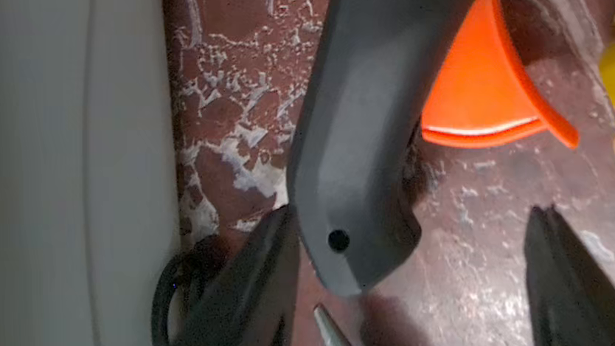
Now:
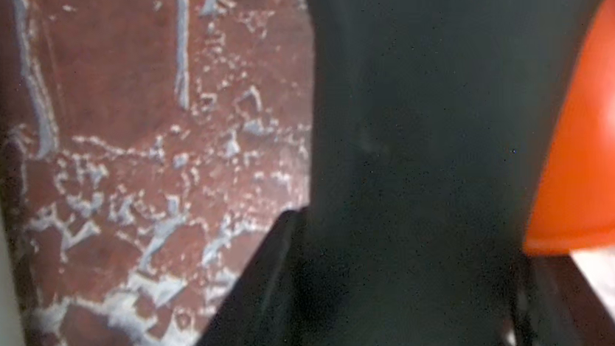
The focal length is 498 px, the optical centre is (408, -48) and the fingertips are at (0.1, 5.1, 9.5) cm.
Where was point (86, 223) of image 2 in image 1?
[213, 90]
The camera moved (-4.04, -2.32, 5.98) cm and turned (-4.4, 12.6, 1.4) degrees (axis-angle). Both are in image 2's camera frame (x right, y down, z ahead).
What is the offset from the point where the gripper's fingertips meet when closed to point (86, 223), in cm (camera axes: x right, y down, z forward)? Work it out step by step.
In image 1: (213, 90)
Lens distortion: small
Without the rotation = (213, 90) rotated by (4.4, -12.6, -1.4) degrees = (82, 70)
Parallax in y = 70 - 223 = -153 px
Pixels from centre = 70 - (-48) = 118 px
Depth = (focal length * move down - pixels from centre * move ahead) / parallax = (498 * (-2.32) - 118 * 5.98) / (-153) = (-1155.36 - 705.64) / (-153) = -1861 / (-153) = 12.2 cm
Right of the camera: about -7.9 cm
Down from the camera: about 6.2 cm
From the fingertips = (right, down, depth) - fingertips = (-7.9, 6.2, 12.2) - (0.1, 5.1, 9.5) = (-8.0, 1.1, 2.7) cm
Between the fingers? no
